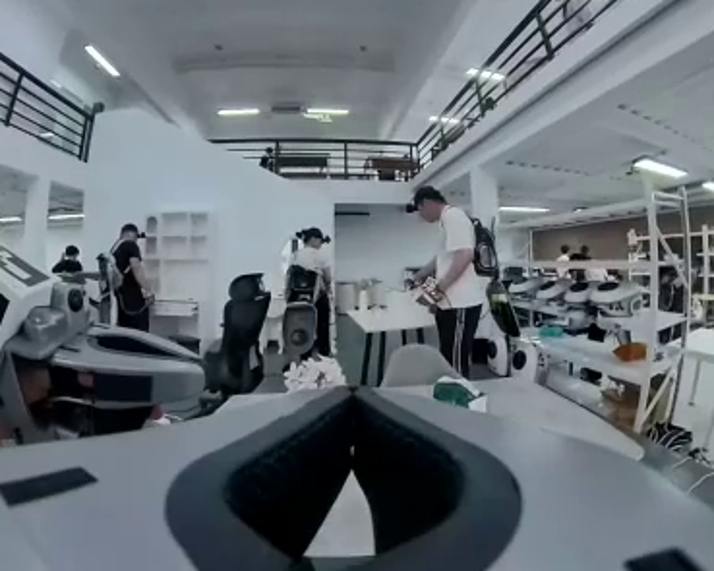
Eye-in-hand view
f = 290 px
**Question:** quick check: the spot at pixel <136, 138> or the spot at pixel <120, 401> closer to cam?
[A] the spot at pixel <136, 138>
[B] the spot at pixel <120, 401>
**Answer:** [B] the spot at pixel <120, 401>

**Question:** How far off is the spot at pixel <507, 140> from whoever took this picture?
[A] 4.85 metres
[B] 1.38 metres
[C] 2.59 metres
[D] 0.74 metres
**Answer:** [C] 2.59 metres

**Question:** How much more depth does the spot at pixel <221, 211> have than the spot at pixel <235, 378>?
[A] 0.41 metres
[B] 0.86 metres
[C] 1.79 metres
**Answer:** [C] 1.79 metres

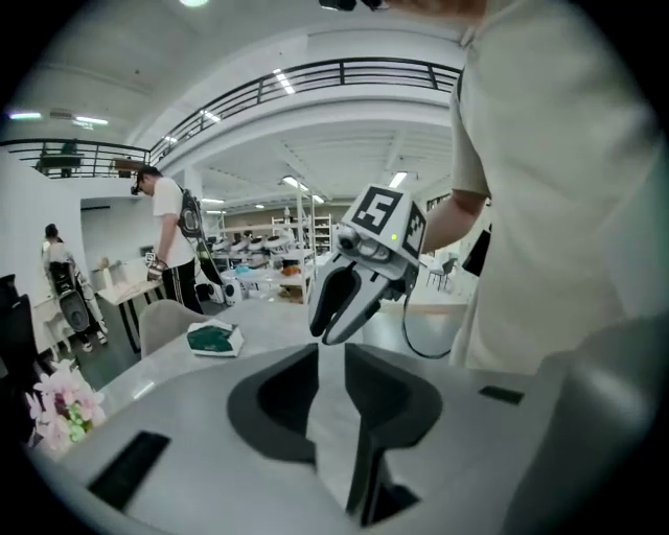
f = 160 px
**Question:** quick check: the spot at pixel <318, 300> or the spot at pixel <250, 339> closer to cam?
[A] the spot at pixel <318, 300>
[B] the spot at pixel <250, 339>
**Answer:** [A] the spot at pixel <318, 300>

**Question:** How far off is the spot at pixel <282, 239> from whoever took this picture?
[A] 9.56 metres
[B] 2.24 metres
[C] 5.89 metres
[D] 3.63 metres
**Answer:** [B] 2.24 metres

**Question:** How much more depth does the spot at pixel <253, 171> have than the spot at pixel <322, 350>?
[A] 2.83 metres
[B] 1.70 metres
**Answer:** [A] 2.83 metres

